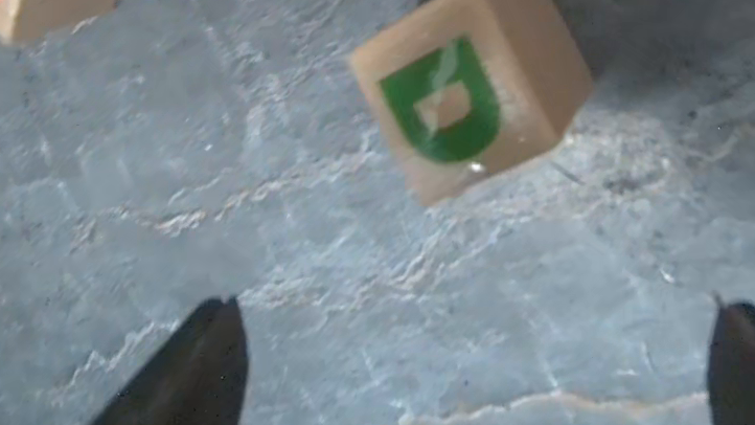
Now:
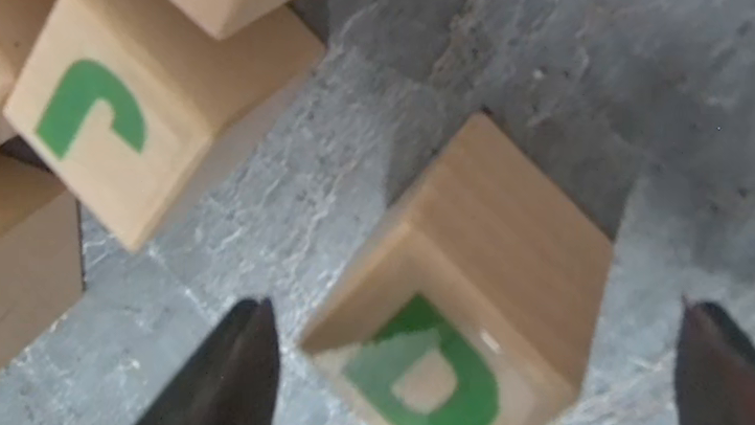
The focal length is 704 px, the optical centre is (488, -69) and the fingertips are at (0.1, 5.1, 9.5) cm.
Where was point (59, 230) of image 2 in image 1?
out of view
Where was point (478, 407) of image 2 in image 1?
[479, 133]
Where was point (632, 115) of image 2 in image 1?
out of view
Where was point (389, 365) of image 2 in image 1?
[418, 87]
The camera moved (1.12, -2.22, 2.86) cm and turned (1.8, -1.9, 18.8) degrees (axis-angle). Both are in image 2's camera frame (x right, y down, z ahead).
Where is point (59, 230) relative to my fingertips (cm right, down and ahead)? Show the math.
Match in image 1: out of view, so can't triangulate
Depth ≈ 14.8 cm
Right of the camera ≈ -9.0 cm
Down from the camera ≈ 5.9 cm
From the fingertips = (right, down, depth) - fingertips = (-9.0, 5.9, 14.8) - (0.1, 5.1, 9.5) = (-9.1, 0.8, 5.3) cm
Would closing now pinch that exact spot? no
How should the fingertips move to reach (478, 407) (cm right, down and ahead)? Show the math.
Match in image 1: (479, 133)
Lens distortion: small
Corrected for the turn = (479, 133) rotated by (-1.8, 1.9, -18.8) degrees = (572, 145)
Disparity in y = 145 - 407 = -262 px
Pixels from centre = 145 - (-69) = 214 px
Depth = (focal length × move down - pixels from centre × move ahead) / disparity = (704 × (-2.22) - 214 × 2.86) / (-262) = (-1562.88 - 612.04) / (-262) = -2174.92 / (-262) = 8.3 cm
Right of the camera ≈ -0.1 cm
Down from the camera ≈ 5.2 cm
From the fingertips = (right, down, depth) - fingertips = (-0.1, 5.2, 8.3) - (0.1, 5.1, 9.5) = (-0.2, 0.1, -1.2) cm
Would closing now pinch that exact spot? yes
